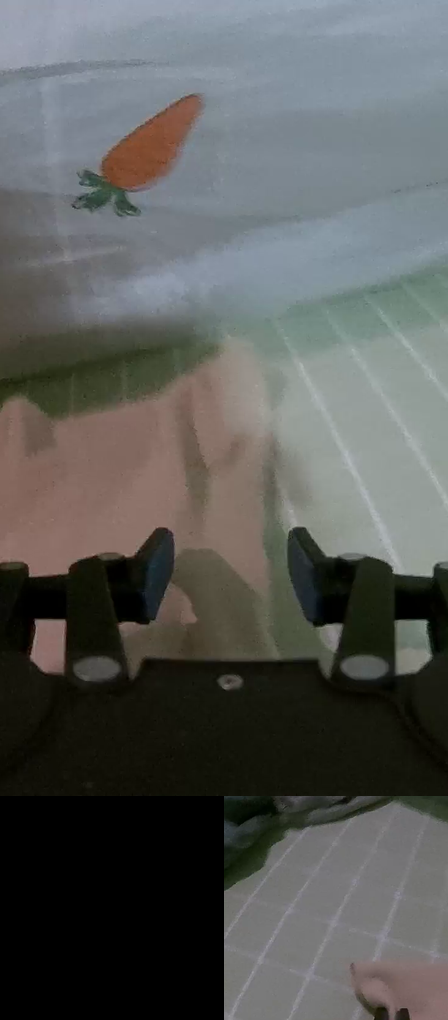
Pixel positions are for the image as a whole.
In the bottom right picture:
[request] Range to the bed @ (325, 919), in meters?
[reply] Around 0.210 meters
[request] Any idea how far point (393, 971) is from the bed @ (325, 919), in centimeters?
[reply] Around 6.6 centimeters
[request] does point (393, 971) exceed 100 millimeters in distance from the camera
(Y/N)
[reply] Y
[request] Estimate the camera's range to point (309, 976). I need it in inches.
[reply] Around 7.0 inches
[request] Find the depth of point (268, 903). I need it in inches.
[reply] Around 8.7 inches
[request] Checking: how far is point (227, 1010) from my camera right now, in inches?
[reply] Around 6.4 inches
